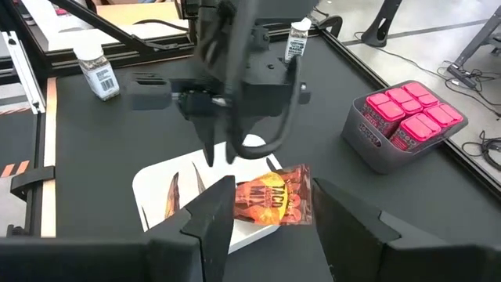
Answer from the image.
What's the spacing between the jaw tips and the white tray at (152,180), in inches? Number only.
Answer:
10.9
In the eye-in-hand camera, how far vertically is the crinkly red-orange packet from the gripper's approach line, in inches? Number only. Positive means up.
Answer:
-5.4
How far is the crinkly red-orange packet beyond where the jaws currently end, along the gripper axis, in inches? Number only.
Answer:
8.0
